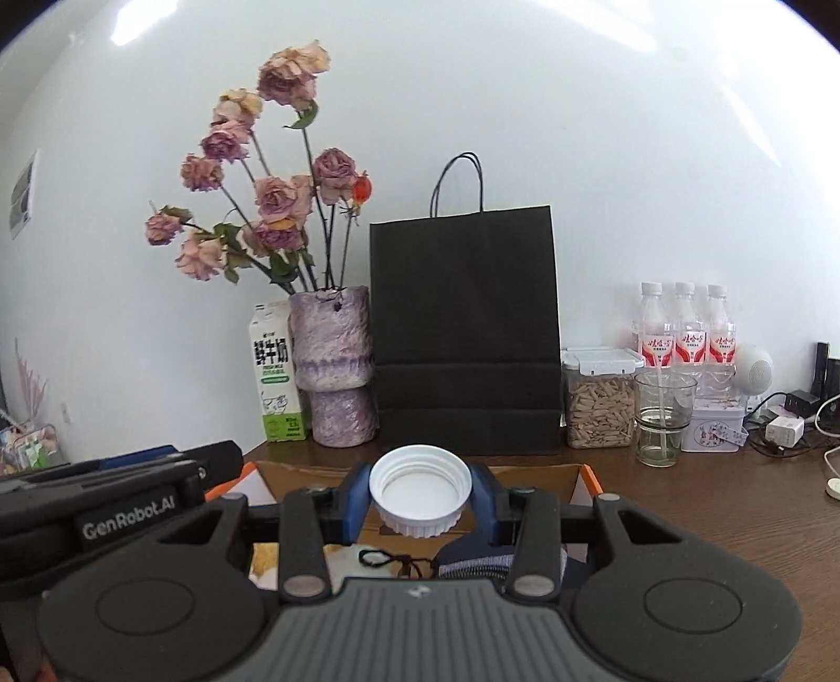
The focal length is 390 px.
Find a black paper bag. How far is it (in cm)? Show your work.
Pixel: (462, 289)
Edge pixels: (373, 338), (558, 329)
Span in the image = √((558 - 373)² + (338 - 329)²) = 185 px
Actual span ≈ 24.7 cm
Depth = focal length × actual span / span in the image = 390 × 24.7 / 185 = 52.1 cm
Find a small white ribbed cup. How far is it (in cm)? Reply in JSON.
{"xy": [421, 486], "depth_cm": 13.6}
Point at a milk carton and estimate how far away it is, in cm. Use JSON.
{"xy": [281, 401], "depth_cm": 61.7}
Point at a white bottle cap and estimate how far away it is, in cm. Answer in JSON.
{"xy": [649, 287], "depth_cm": 49.2}
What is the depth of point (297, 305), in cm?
54.3
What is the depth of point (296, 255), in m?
0.506
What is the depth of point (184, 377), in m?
0.785
